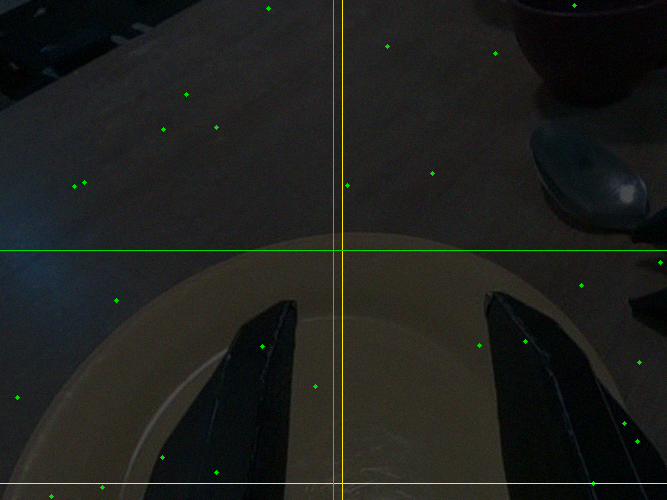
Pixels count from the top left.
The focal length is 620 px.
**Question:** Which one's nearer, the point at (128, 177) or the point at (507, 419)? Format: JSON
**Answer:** {"value": "point at (507, 419)"}

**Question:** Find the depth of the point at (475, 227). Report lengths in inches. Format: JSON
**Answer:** {"value_in": 11.2}

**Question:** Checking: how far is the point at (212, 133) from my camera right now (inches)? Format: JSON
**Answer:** {"value_in": 16.3}

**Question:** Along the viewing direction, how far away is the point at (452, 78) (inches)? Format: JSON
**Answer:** {"value_in": 15.5}

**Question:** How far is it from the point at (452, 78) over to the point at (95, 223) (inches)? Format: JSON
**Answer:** {"value_in": 9.4}

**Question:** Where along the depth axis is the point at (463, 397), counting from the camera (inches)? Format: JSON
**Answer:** {"value_in": 8.5}

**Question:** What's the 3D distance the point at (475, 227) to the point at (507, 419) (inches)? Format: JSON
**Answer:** {"value_in": 7.9}

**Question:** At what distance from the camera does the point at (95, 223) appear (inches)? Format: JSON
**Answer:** {"value_in": 14.4}

